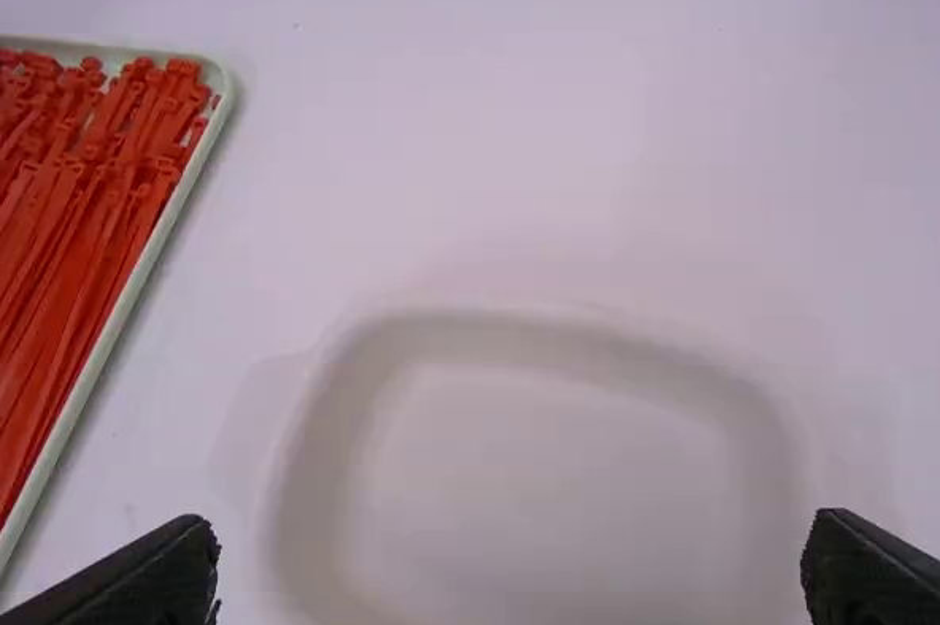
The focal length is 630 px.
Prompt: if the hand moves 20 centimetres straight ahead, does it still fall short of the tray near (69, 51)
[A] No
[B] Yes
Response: [B]

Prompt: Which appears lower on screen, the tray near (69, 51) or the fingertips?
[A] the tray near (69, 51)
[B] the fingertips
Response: [B]

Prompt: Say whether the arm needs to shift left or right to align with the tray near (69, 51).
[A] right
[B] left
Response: [B]

